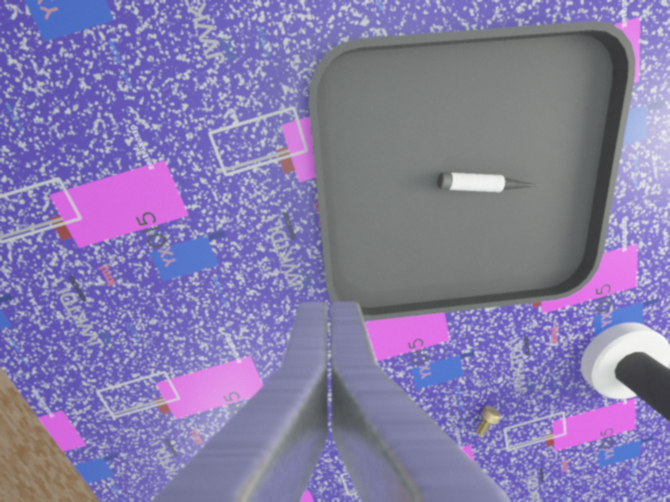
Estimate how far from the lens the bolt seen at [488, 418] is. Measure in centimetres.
About 41.2cm
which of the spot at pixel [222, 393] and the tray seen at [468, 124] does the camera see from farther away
The spot at pixel [222, 393]
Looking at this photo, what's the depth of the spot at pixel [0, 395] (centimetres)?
About 124.3cm
